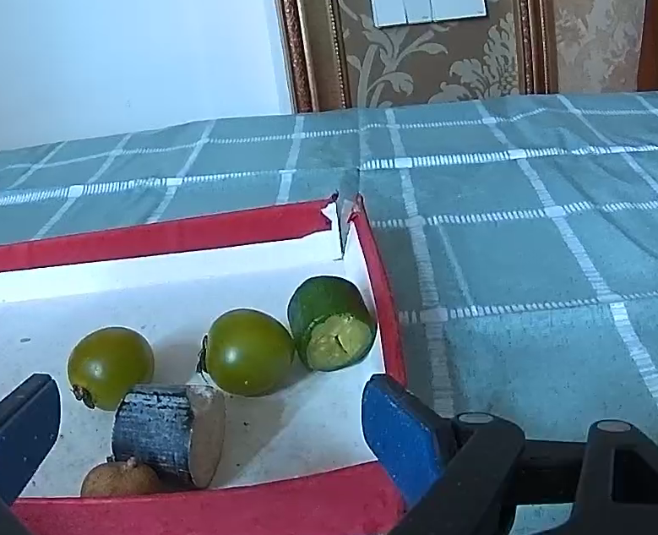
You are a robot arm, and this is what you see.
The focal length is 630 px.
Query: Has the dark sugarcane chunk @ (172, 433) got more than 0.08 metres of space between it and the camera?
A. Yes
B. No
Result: A
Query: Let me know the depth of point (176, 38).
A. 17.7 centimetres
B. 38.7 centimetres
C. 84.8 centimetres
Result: C
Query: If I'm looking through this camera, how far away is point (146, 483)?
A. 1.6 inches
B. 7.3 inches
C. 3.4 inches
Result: B
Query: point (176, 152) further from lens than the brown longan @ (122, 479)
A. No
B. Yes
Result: B
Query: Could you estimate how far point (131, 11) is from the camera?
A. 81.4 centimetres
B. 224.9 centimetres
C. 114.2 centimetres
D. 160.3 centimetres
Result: A
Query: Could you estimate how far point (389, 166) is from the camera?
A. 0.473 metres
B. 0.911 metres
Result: A
